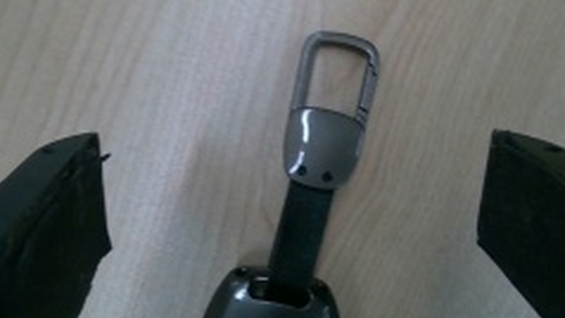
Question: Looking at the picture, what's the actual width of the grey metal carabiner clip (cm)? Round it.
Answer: 2 centimeters

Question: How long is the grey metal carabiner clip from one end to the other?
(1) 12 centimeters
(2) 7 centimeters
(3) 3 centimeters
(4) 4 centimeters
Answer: (4) 4 centimeters

